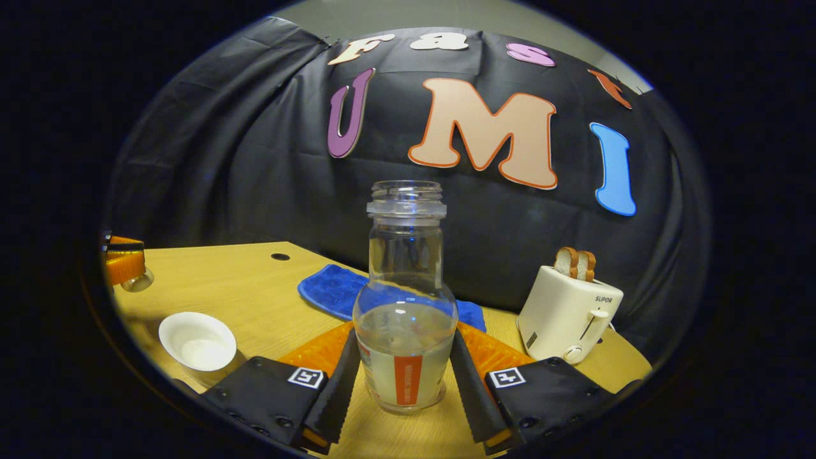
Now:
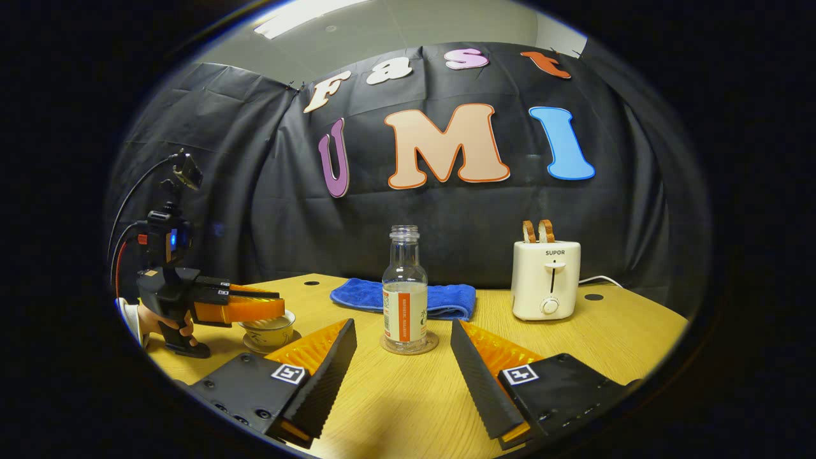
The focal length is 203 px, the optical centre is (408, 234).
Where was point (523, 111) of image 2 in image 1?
[584, 122]
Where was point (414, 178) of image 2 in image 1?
[444, 156]
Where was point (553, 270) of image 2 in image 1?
[593, 318]
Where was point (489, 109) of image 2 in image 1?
[551, 108]
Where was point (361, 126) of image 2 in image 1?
[392, 84]
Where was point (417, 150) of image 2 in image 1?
[455, 125]
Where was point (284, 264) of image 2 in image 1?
[254, 223]
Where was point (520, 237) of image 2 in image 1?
[550, 261]
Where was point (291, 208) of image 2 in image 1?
[280, 162]
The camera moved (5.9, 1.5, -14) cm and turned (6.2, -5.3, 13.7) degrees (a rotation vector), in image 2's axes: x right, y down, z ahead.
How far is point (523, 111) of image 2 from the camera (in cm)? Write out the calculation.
In image 1: (584, 122)
Lens distortion: too large to triangulate
Depth by eye ≈ 44.9 cm
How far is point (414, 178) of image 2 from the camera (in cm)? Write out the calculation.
In image 1: (444, 156)
Lens distortion: too large to triangulate
Depth by eye ≈ 60.1 cm
